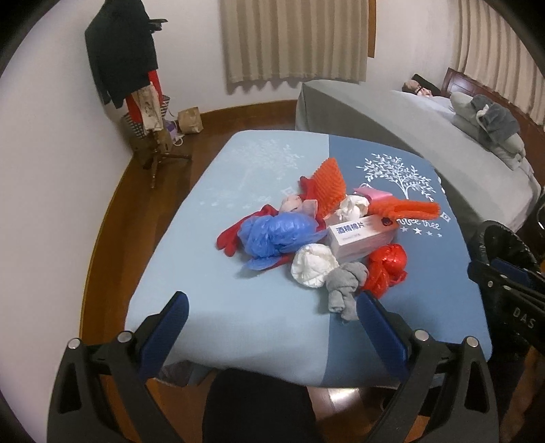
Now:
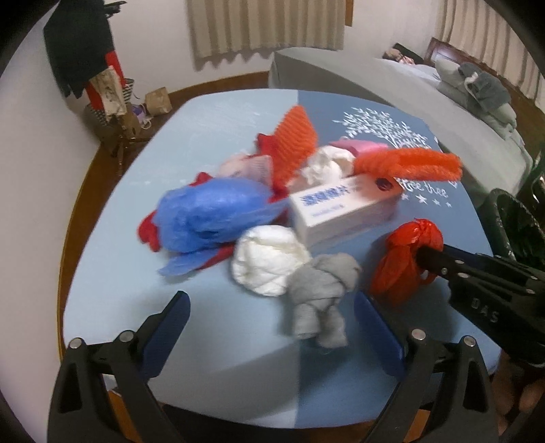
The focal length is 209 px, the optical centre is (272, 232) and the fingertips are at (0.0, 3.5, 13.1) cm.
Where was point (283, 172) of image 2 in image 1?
[322, 209]
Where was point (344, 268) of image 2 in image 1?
[358, 270]
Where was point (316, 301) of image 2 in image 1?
[343, 288]
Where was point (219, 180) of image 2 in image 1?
[288, 213]
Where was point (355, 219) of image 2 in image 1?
[367, 243]
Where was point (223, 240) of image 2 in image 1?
[286, 251]
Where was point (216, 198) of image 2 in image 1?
[288, 224]
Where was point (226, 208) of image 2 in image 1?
[294, 231]
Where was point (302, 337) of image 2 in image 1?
[333, 310]
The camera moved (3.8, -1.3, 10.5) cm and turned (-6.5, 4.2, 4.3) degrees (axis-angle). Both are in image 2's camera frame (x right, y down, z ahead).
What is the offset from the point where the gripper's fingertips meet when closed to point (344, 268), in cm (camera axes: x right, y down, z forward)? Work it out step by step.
Match in image 1: (358, 270)
Lens distortion: too large to triangulate
Depth: about 13.6 cm
Right of the camera: about 5.0 cm
Down from the camera: about 2.5 cm
From the fingertips = (right, down, depth) - fingertips = (5.0, 2.5, 13.6) - (0.0, 3.5, 13.1) = (5.0, -1.0, 0.5) cm
Would the fingertips close on that exact spot? no
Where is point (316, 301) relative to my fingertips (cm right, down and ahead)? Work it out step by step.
Match in image 1: (343, 288)
Lens distortion: small
Without the rotation = (343, 288) rotated by (6.5, -4.2, -4.3) degrees = (328, 258)
Parallax in y = 258 - 301 = -43 px
Pixels from centre = 258 - 232 = 26 px
Depth = (focal length * move down - pixels from centre * move ahead) / parallax = (209 * (-1.3) - 26 * 10.5) / (-43) = (-271.7 - 273) / (-43) = -544.7 / (-43) = 12.7 cm
Right of the camera: about 2.8 cm
Down from the camera: about 4.4 cm
From the fingertips = (right, down, depth) - fingertips = (2.8, 4.4, 12.7) - (0.0, 3.5, 13.1) = (2.8, 0.9, -0.4) cm
Would the fingertips close on that exact spot? maybe
